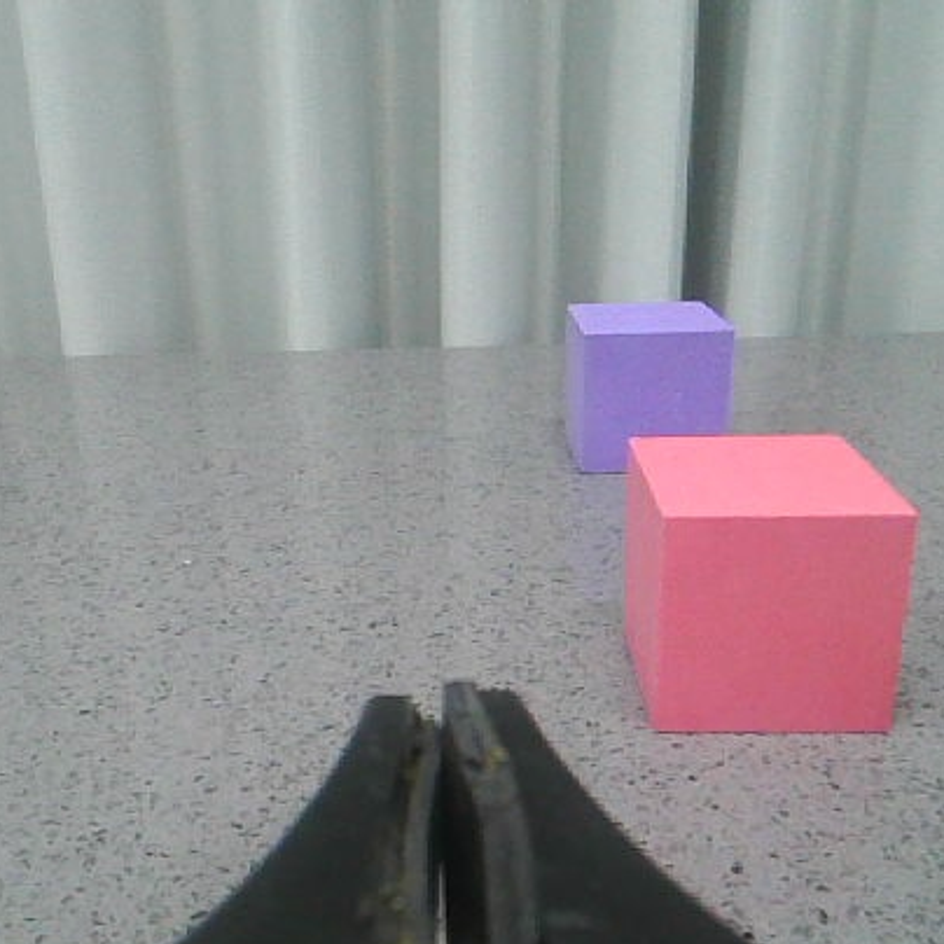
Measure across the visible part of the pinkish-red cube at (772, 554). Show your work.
True size: about 8.2 cm
Edge pixels: (772, 435), (772, 730)
Apparent size = 730 - 435 = 295 px
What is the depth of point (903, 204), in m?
0.707
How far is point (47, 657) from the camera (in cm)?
34.4
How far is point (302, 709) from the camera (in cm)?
31.2
